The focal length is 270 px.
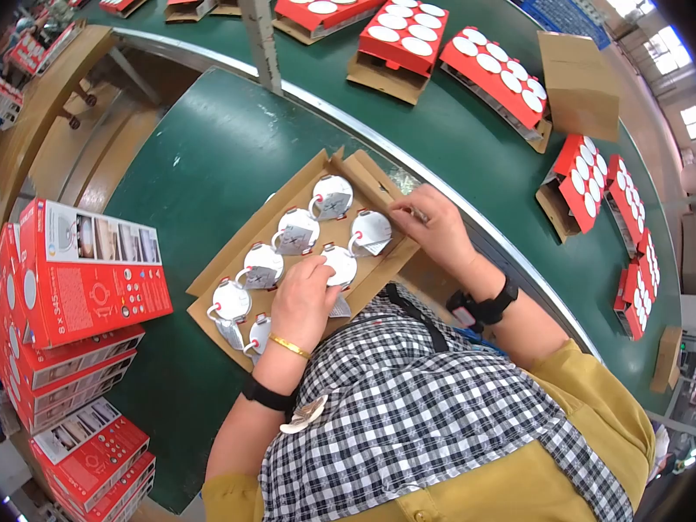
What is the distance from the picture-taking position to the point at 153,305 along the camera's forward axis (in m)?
0.385

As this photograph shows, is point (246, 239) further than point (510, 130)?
No

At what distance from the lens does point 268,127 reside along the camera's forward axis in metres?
0.483

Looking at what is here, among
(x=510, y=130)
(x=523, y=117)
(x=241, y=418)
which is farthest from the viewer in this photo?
(x=510, y=130)

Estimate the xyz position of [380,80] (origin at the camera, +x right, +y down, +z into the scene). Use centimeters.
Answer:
(8.3, -44.2, 54.2)

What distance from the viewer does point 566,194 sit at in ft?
1.691

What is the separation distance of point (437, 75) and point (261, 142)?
0.508 meters

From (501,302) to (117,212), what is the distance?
2.476 feet

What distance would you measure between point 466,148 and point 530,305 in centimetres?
45.4

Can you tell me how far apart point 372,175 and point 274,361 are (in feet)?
1.231

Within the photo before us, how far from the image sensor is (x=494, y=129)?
0.592 m

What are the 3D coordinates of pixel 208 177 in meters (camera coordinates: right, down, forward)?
(-0.282, -0.171, 0.469)

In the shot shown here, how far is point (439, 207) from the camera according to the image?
1.005ft

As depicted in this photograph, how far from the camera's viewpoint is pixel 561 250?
1.958 ft

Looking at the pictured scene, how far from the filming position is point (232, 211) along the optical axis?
48.0 centimetres

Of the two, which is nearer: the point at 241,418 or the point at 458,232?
the point at 241,418

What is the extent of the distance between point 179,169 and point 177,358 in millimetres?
419

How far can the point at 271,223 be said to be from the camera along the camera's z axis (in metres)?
0.403

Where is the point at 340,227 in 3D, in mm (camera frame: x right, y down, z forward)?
(-11, -52, 419)

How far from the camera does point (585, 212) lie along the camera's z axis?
0.519 m

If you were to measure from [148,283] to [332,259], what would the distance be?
34.6 centimetres

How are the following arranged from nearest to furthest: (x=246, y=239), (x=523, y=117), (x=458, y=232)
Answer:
1. (x=458, y=232)
2. (x=246, y=239)
3. (x=523, y=117)

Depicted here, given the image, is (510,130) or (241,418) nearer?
(241,418)
